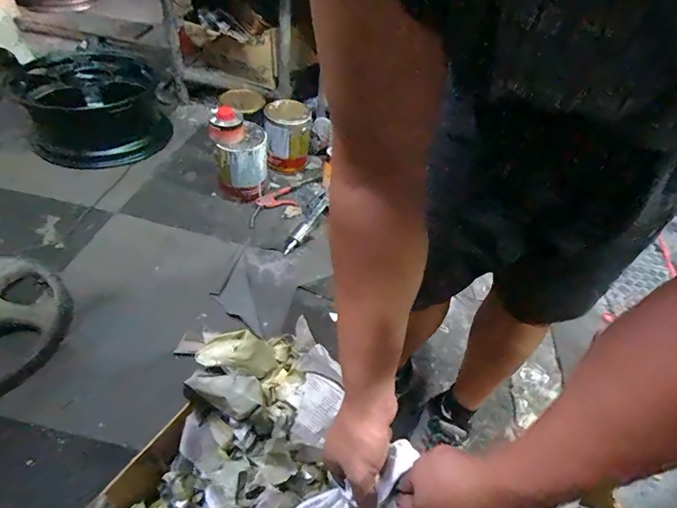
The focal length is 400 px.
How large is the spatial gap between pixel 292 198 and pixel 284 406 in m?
0.926

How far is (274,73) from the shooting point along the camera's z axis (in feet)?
5.206

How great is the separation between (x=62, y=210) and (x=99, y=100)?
0.396 meters

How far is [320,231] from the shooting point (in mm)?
1287

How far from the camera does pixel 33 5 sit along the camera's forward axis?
6.695 ft

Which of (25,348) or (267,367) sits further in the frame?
(25,348)

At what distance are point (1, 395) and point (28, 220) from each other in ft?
1.984

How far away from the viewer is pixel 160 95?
1.594m

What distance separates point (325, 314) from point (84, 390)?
0.573 metres

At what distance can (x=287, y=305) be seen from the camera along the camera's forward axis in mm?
1080

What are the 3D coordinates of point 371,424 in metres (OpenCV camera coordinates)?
(0.033, 0.172, 0.399)

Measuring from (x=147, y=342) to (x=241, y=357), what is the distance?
63.7 cm

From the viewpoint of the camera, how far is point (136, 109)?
1501 millimetres

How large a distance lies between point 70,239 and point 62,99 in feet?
1.487

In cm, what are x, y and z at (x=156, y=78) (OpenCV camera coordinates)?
(-71.6, -69.0, 157.3)

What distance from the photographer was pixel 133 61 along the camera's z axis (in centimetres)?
149.5

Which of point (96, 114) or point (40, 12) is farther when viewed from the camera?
point (40, 12)

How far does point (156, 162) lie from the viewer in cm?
148.1

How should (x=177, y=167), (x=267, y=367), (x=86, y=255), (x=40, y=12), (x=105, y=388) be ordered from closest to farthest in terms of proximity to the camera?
1. (x=267, y=367)
2. (x=105, y=388)
3. (x=86, y=255)
4. (x=177, y=167)
5. (x=40, y=12)

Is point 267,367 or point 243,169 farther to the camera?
point 243,169

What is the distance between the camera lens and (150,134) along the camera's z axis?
1548 millimetres

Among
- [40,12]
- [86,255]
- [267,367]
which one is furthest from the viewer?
[40,12]

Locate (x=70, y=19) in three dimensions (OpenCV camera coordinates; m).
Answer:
(-1.435, -1.256, 2.152)
